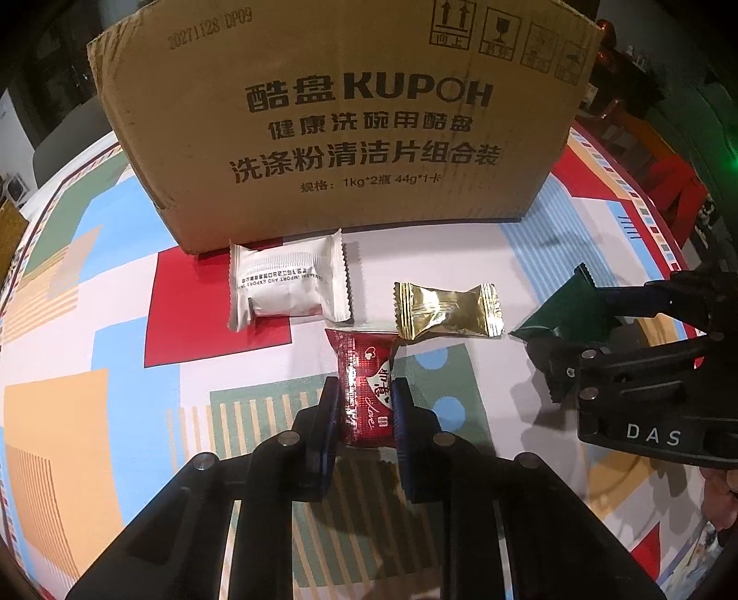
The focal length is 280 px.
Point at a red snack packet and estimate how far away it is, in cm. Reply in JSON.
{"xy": [365, 355], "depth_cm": 11.5}
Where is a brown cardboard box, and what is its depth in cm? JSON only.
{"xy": [259, 119], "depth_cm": 8.9}
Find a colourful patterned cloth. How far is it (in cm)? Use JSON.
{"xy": [124, 371], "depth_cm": 12.6}
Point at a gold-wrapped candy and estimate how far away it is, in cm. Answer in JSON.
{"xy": [421, 309], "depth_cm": 13.9}
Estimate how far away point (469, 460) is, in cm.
6.6
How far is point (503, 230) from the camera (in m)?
0.174
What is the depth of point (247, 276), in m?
0.124
